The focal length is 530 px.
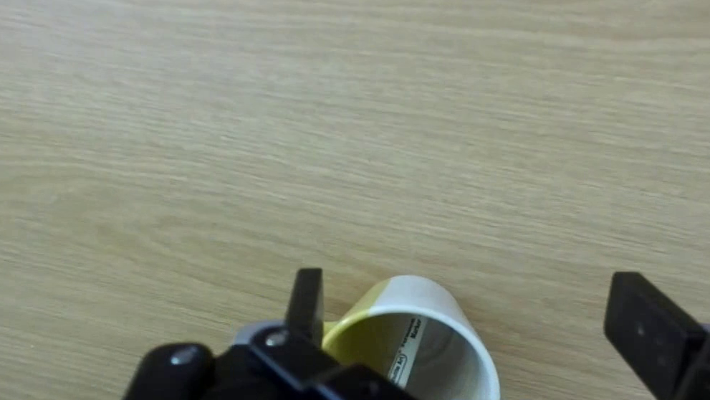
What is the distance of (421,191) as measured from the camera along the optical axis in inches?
13.92

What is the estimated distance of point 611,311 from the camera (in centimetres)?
15.3

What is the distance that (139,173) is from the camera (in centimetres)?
38.6

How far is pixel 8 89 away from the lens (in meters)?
0.39

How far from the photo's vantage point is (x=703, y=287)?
0.33 metres

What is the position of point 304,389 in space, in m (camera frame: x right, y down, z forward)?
(-0.009, 0.034, 0.094)

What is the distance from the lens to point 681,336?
0.12m

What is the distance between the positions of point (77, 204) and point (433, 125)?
26.8cm

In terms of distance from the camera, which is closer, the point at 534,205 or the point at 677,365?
the point at 677,365

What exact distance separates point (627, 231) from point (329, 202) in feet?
0.65

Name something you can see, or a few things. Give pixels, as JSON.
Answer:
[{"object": "cup", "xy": [422, 293]}, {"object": "marker", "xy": [409, 353]}]

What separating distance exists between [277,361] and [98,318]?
1.192 ft

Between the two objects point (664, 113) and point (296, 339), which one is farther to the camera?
point (664, 113)

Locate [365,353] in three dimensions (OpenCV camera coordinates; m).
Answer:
(0.007, 0.106, 0.357)

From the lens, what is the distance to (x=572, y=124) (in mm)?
330

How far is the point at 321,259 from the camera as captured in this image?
0.37 meters

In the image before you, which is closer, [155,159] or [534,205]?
[534,205]

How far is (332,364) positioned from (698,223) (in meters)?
0.32
